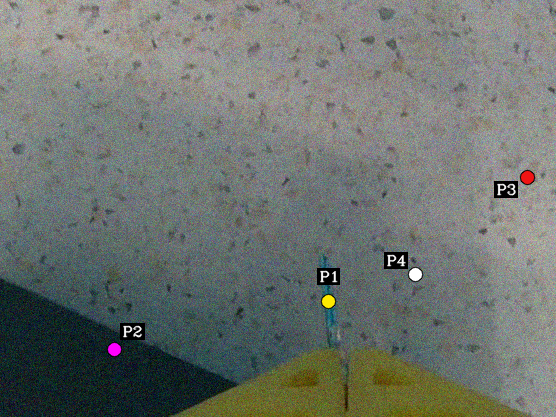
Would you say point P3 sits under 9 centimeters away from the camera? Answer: no
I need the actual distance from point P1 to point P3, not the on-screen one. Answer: 6.5 centimeters
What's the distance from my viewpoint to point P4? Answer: 15.6 centimeters
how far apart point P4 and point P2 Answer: 8.0 centimeters
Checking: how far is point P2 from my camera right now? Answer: 14.6 centimeters
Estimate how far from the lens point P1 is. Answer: 15.3 centimeters
